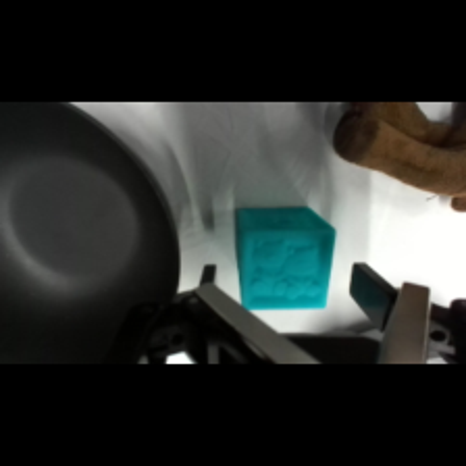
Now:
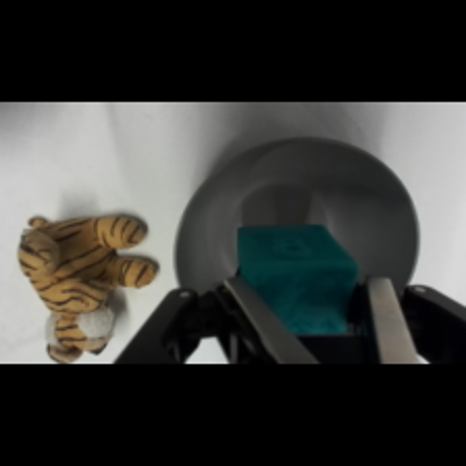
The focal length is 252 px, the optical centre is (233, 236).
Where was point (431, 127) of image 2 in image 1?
out of view
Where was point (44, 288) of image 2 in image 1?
out of view
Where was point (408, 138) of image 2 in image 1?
out of view
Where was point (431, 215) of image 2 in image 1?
out of view
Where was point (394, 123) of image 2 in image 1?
out of view
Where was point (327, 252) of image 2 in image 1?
on the gripper
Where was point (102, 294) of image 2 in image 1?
out of view
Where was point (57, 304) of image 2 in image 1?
out of view
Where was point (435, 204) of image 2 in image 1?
out of view
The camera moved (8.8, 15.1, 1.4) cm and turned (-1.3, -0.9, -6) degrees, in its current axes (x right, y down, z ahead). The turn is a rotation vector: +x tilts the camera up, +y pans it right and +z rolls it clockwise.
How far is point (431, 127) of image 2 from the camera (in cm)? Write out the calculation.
Match in image 1: out of view, so can't triangulate
Depth by eye ≈ 20.3 cm
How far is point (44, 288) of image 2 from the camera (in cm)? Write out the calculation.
Match in image 1: out of view, so can't triangulate
Depth by eye ≈ 20.1 cm
